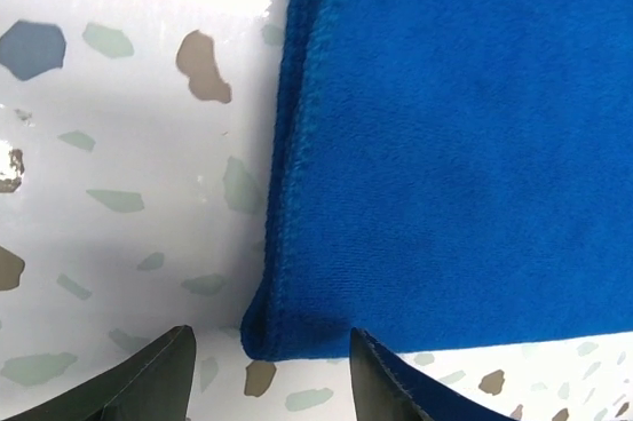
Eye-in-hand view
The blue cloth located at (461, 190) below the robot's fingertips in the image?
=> no
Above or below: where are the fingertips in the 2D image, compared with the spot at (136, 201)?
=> below
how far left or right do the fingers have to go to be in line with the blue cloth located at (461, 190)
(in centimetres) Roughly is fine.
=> right 7 cm
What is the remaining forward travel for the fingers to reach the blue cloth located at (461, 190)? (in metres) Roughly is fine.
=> approximately 0.04 m
